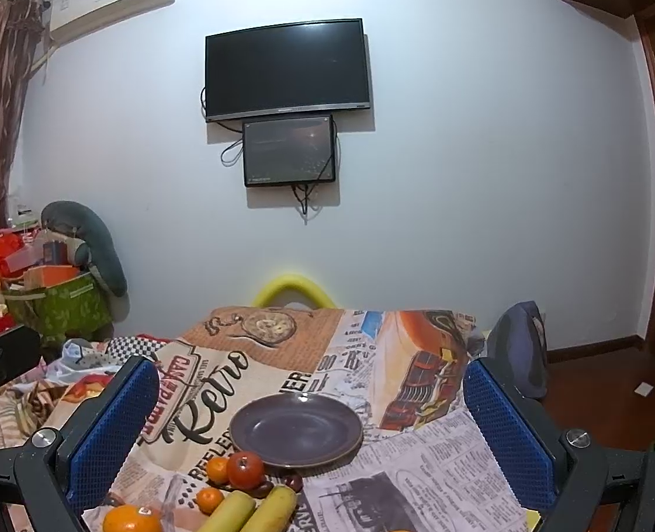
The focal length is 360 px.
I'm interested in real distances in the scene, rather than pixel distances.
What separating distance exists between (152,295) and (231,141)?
2.862 ft

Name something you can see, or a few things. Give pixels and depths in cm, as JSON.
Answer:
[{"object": "empty dark plate", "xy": [296, 430], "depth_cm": 51.2}, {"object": "red tomato", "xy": [246, 469], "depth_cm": 37.5}, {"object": "backpack", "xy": [519, 347], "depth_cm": 139.6}]

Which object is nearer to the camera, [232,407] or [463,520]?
[463,520]

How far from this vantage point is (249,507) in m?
0.33

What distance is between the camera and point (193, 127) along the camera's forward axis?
60.20 inches

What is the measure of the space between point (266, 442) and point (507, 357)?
128.5 centimetres

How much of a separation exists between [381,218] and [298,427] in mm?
1184

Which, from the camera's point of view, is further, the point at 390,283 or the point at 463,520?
the point at 390,283

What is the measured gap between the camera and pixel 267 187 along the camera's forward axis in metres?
1.57

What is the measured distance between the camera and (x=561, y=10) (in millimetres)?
1283

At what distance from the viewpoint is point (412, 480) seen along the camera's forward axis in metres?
0.40

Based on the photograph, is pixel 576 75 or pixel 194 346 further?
pixel 576 75

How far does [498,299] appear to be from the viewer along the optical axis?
161.9cm

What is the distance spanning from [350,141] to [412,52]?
0.53 m

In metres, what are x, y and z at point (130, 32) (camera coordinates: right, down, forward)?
(-1.049, -1.259, 1.433)

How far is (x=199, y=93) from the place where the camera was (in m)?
1.50

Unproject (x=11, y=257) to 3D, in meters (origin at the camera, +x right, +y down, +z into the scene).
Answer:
(-1.502, -0.033, 1.235)

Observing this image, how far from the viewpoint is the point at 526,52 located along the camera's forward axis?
1.36 metres
